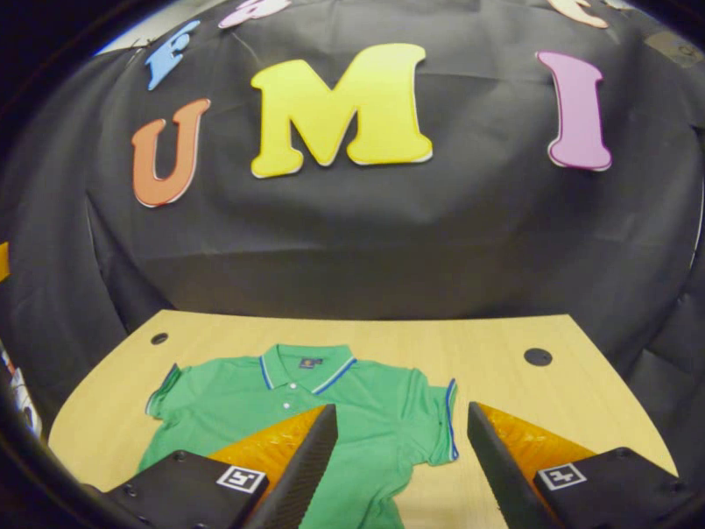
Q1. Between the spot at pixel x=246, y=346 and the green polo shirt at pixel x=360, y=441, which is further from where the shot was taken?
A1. My answer is the spot at pixel x=246, y=346.

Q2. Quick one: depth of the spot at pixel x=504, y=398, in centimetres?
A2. 32.2 centimetres, roughly.

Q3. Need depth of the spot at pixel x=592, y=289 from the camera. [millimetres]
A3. It's about 448 millimetres away.

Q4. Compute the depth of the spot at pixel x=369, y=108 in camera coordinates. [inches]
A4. About 17.1 inches.

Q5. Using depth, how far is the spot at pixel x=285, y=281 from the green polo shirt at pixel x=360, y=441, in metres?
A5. Approximately 0.404 metres.

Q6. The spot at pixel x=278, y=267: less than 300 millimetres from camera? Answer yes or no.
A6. No

